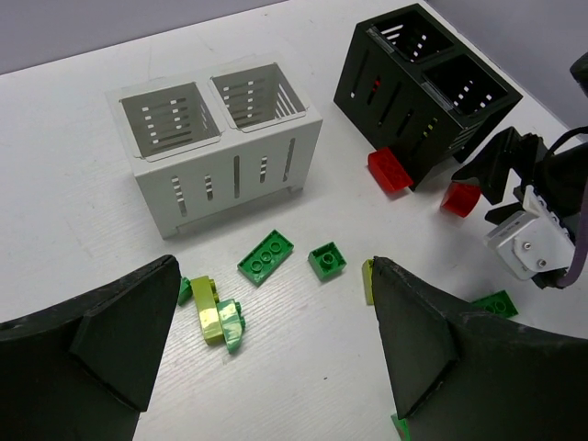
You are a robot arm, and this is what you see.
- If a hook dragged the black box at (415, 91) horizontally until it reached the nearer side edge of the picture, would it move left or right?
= right
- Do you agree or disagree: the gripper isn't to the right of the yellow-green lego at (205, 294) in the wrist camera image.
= disagree
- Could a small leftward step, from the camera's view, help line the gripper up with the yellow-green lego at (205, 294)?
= yes
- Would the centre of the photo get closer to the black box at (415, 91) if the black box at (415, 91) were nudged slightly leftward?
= yes
